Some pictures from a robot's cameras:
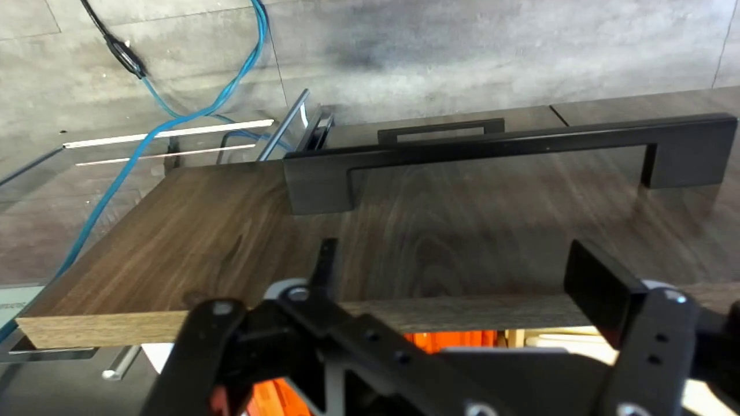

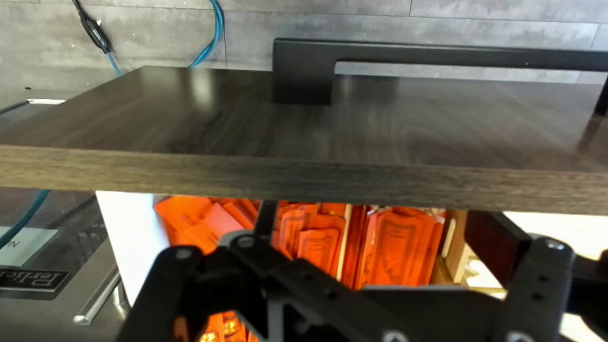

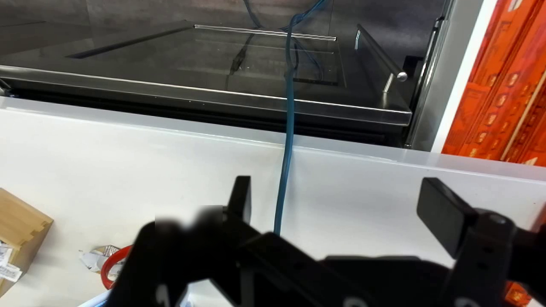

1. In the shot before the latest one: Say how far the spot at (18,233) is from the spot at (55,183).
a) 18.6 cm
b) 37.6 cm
b
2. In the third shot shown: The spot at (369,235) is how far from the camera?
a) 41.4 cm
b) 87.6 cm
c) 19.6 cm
a
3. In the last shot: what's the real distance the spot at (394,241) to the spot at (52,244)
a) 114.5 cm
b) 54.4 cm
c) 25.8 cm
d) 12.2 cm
b
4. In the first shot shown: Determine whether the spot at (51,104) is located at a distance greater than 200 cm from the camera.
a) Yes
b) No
b
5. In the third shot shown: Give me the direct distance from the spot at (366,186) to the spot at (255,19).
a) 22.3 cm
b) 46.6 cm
b
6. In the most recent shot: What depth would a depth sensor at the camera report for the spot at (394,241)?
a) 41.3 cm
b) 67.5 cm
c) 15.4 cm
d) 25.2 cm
a
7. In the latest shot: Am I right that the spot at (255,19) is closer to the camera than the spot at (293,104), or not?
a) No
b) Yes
a
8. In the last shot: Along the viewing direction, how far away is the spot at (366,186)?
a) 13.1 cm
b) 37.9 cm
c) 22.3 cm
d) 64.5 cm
b
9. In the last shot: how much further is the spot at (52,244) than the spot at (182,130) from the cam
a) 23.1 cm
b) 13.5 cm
b
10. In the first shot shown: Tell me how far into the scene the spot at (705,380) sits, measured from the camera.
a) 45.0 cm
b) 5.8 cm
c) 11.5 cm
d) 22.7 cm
c
